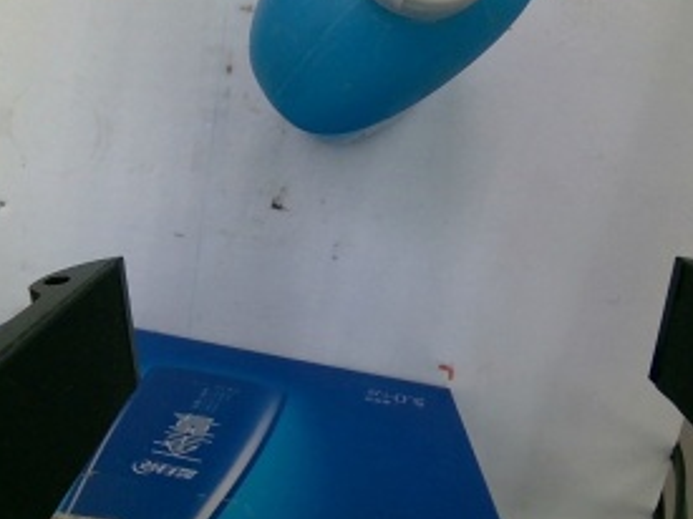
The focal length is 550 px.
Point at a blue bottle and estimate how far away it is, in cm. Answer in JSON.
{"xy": [366, 49], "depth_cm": 12.7}
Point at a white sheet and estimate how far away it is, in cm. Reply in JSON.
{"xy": [517, 215], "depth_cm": 30.2}
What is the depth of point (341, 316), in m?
0.314
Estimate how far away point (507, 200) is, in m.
0.300
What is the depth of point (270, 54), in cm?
13.9
